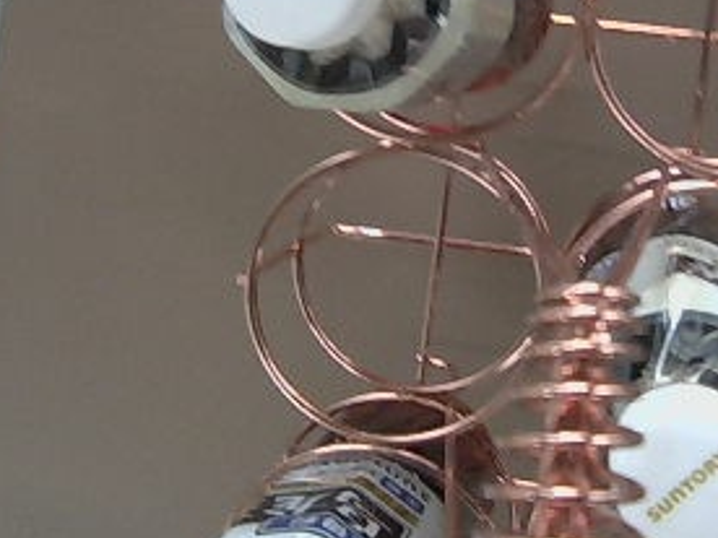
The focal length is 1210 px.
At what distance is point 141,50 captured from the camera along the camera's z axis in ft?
1.621

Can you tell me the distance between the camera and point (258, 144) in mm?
490

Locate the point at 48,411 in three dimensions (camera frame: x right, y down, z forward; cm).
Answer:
(-13.0, 5.9, 52.6)

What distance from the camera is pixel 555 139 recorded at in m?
0.467

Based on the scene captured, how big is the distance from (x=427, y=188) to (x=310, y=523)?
18.0 cm

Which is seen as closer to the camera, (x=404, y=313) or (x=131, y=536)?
(x=404, y=313)

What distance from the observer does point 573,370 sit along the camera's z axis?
29.3cm

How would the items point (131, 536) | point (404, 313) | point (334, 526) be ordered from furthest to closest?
point (131, 536)
point (404, 313)
point (334, 526)

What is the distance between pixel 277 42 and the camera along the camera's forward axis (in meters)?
0.275

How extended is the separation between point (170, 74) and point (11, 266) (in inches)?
4.21

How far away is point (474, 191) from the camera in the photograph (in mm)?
476

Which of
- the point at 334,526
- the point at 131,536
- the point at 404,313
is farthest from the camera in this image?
the point at 131,536

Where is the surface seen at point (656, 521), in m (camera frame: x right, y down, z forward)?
(0.070, 0.059, 0.288)

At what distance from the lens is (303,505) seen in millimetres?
346

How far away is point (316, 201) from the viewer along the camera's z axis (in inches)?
19.19

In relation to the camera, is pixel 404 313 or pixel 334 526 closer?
pixel 334 526

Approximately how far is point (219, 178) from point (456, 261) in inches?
4.02

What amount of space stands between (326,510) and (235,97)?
20.4cm

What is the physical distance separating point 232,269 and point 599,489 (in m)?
0.244

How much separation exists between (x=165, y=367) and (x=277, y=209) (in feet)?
0.271

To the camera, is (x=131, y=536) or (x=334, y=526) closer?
(x=334, y=526)

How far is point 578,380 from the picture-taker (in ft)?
0.958

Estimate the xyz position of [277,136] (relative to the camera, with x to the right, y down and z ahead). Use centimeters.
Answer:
(-3.3, -5.4, 48.8)
